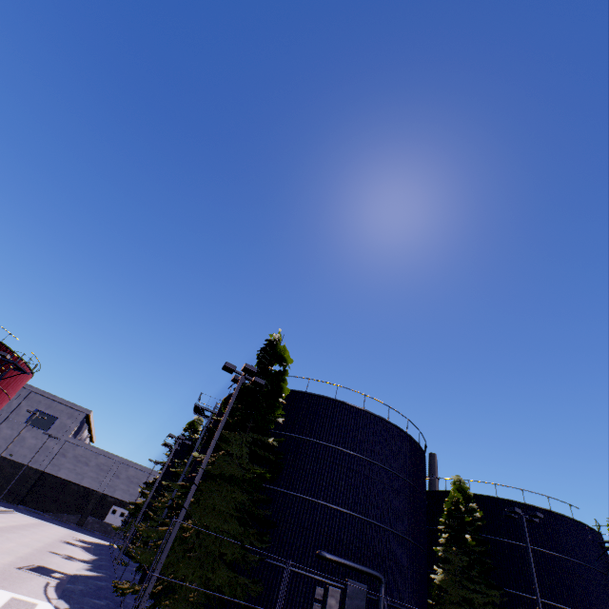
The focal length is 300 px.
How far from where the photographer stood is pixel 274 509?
54.9 ft

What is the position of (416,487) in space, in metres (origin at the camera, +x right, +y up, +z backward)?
(7.57, -12.41, -20.62)

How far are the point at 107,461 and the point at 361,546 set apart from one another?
188ft

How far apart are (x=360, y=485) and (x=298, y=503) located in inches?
152

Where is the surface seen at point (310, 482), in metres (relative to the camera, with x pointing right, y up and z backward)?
(0.36, -10.30, -17.58)

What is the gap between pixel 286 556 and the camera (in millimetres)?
15344

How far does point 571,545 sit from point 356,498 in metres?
21.1

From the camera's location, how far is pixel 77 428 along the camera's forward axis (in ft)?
194

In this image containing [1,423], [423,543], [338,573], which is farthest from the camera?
[1,423]

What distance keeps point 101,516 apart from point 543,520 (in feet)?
218

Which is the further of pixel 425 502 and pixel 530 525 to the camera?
pixel 530 525

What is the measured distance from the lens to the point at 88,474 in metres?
53.4

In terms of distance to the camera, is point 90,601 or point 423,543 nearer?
point 90,601

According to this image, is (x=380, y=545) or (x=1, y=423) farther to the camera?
(x=1, y=423)

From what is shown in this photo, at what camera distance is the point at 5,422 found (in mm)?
51656

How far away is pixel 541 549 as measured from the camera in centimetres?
2386

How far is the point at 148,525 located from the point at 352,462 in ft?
70.7

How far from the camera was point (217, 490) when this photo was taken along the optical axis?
14.4 metres

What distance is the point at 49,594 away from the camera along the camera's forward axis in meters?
11.5

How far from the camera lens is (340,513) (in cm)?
1688

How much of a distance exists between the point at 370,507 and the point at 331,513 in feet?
8.14

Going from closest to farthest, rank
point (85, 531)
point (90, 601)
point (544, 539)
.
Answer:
point (90, 601)
point (544, 539)
point (85, 531)

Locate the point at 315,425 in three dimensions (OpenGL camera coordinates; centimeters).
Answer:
(71, -787, -1975)
